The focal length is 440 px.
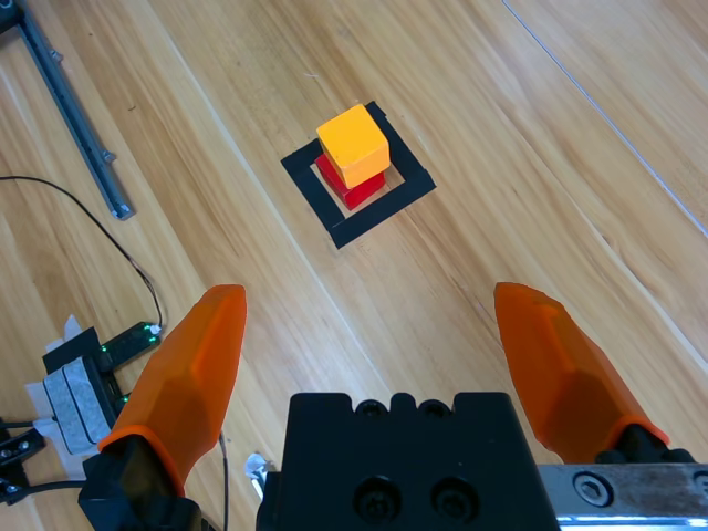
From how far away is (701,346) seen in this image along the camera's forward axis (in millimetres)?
333

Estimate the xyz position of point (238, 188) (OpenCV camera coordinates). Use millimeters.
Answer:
(-107, -80, 401)

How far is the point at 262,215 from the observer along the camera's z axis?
39.4cm

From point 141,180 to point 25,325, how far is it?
0.173m

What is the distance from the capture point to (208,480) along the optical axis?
0.359 metres

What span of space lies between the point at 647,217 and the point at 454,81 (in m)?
0.203

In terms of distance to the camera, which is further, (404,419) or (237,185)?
(237,185)

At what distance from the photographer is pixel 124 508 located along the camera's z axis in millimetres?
74

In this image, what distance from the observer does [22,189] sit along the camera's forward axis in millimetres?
428

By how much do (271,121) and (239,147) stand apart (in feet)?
0.129

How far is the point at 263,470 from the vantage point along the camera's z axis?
35.3cm

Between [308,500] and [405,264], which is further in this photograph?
[405,264]

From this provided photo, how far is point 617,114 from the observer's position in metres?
0.371

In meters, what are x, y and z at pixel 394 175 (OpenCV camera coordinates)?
(0.036, -0.088, 0.386)

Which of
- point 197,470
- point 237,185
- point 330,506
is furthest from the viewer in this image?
point 237,185

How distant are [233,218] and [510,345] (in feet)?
1.034

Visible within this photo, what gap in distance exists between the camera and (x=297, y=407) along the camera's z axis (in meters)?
0.081

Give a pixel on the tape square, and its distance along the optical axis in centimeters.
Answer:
(402,194), 38.2 centimeters
